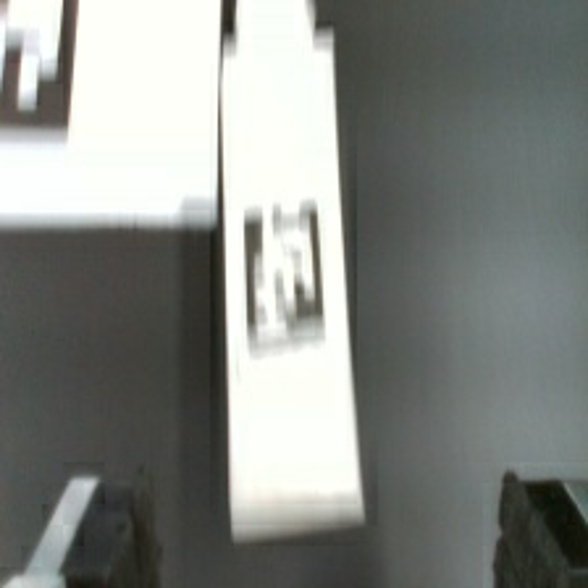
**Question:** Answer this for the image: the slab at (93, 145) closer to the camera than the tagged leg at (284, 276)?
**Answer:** no

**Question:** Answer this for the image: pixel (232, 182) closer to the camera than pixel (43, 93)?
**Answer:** yes

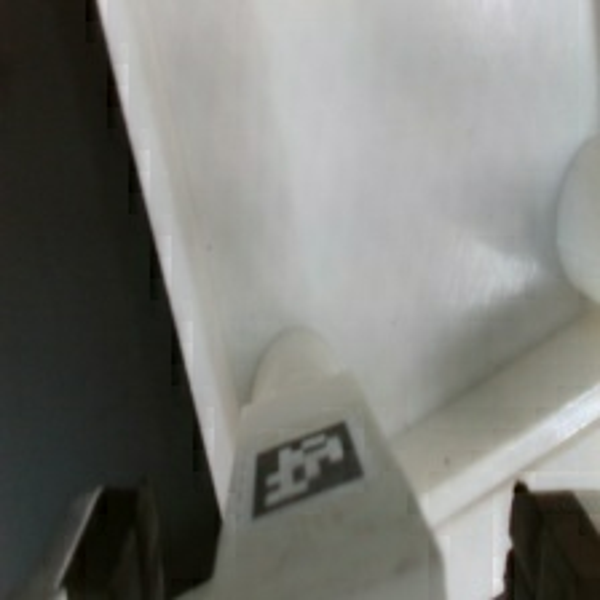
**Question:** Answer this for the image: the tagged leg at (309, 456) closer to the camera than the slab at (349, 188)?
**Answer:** yes

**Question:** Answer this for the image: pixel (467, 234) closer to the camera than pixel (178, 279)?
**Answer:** no

